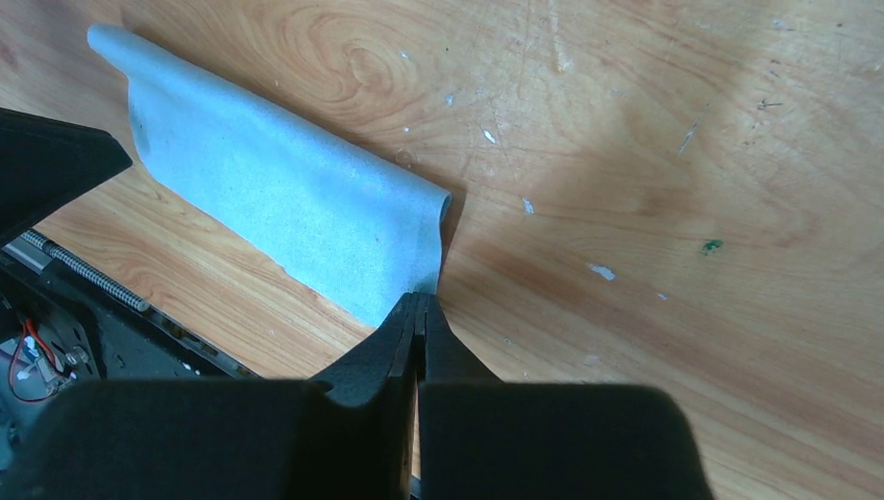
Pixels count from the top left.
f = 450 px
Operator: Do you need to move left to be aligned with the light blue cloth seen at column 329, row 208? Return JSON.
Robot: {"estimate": true}
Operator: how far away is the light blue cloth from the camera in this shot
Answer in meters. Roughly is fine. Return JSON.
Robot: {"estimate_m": 0.15}
